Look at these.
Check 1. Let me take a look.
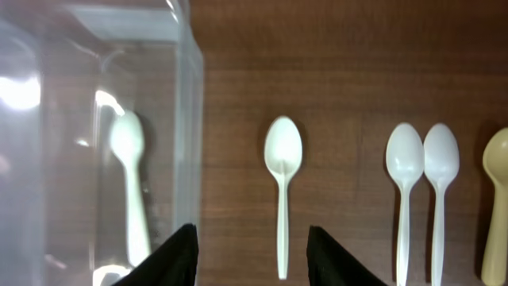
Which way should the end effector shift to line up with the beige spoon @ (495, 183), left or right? right
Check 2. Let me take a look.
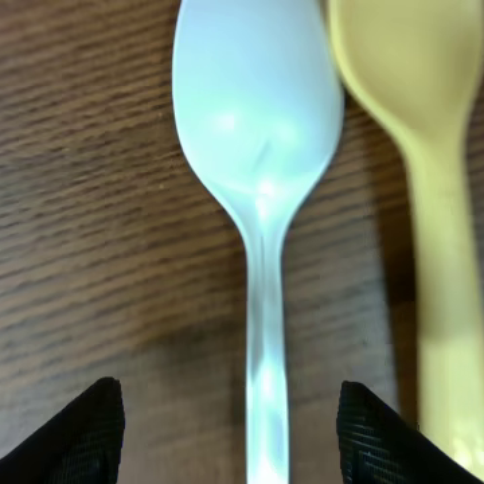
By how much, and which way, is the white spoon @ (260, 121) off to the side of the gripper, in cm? 0.6 to the right
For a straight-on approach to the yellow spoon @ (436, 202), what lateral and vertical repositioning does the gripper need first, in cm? 4.7 to the right / 3.8 up
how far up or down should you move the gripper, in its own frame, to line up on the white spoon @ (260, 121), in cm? 5.6 up
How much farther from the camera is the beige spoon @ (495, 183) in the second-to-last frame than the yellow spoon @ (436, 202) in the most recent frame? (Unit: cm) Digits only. 15.3
